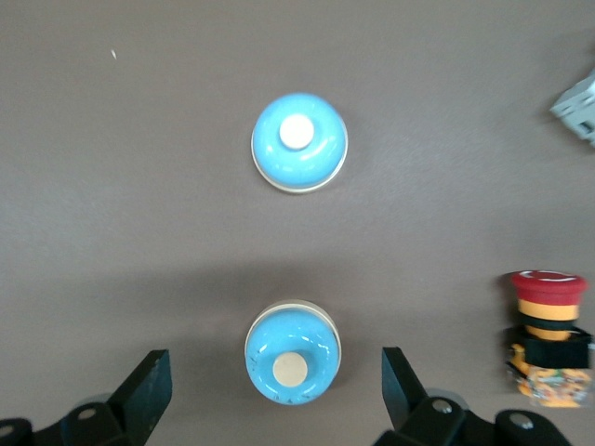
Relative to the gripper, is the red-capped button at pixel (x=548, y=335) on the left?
no
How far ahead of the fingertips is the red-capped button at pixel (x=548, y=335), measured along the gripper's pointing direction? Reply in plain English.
Only counting the approach direction, the red-capped button at pixel (x=548, y=335) is forward of the fingertip plane by 4.4cm.
